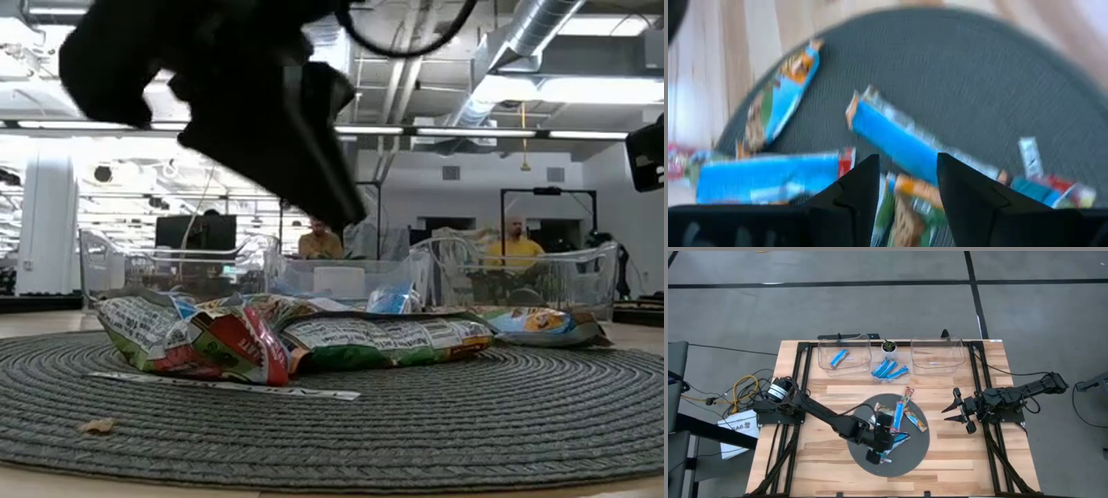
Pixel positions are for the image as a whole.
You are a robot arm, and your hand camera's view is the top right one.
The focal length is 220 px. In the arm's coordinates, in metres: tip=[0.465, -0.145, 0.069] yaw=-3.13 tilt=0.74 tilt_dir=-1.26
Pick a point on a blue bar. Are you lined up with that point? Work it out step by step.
Blue bar: pixel (898, 140)
Spot straight below the gripper: (925, 178)
Gap right in the picture ≈ -0.019 m
Gap up in the picture ≈ 0.029 m
Picture right, in the arm's axes = (cos(yaw), sin(yaw)) = (cos(-3.13), sin(-3.13)) = (-1.000, -0.012)
Picture up, in the arm's axes = (-sin(yaw), cos(yaw)) = (0.012, -1.000)
Move = gap right × picture right + gap up × picture up = -0.019 × (-1.000, -0.012) + 0.029 × (0.012, -1.000) = (0.019, -0.029) m
Goal = tip + move = (0.465, -0.145) + (0.019, -0.029) = (0.484, -0.174) m
Distance to move = √(0.019² + (-0.029)²) = 0.035 m
Lined up (within 0.02 m)? 0.035 ≥ 0.02, so no
